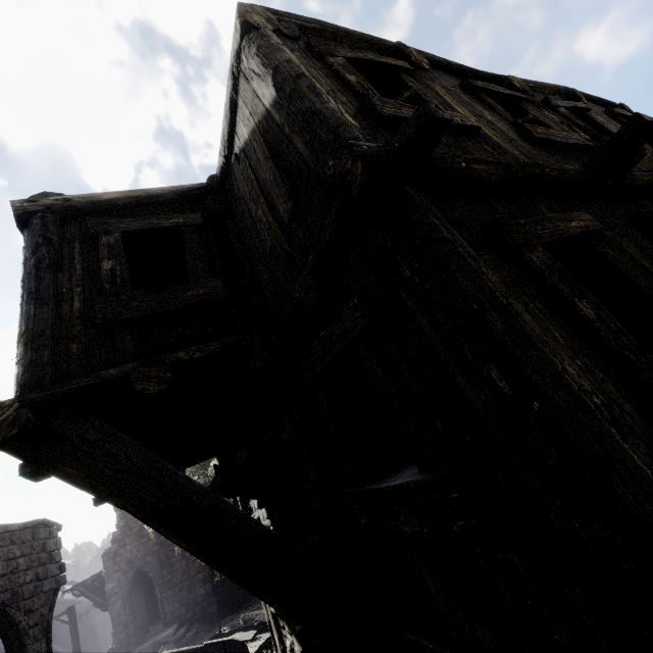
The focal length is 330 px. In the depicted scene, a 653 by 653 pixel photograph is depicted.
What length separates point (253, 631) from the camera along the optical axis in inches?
421

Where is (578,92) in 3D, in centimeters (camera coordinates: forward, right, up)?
(609, 469, 437)

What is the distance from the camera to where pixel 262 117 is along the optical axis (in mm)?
3094

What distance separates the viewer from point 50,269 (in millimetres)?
3414

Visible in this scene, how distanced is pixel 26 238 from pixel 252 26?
3.28m

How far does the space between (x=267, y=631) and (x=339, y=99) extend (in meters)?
14.5

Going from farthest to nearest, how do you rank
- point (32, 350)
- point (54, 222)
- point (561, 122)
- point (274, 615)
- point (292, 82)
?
point (274, 615) → point (561, 122) → point (54, 222) → point (32, 350) → point (292, 82)

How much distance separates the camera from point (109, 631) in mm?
36844

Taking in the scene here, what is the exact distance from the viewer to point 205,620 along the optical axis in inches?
851

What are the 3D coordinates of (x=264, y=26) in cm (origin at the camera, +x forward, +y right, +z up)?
(312, -59, 287)

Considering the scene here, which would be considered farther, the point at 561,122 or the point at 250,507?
the point at 250,507

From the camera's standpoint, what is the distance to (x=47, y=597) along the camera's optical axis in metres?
11.2

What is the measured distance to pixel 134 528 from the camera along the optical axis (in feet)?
76.6

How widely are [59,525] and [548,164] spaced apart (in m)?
18.7

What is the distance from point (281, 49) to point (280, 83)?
437mm

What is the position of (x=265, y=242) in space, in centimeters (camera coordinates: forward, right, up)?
(354, -66, 91)

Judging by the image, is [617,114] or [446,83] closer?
[446,83]

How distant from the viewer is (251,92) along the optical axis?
325 cm

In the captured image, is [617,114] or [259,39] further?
[617,114]

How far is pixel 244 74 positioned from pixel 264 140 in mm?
856

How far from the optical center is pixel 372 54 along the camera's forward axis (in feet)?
11.7

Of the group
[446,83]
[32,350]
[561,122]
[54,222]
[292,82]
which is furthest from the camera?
[561,122]

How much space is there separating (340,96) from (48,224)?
3501 mm
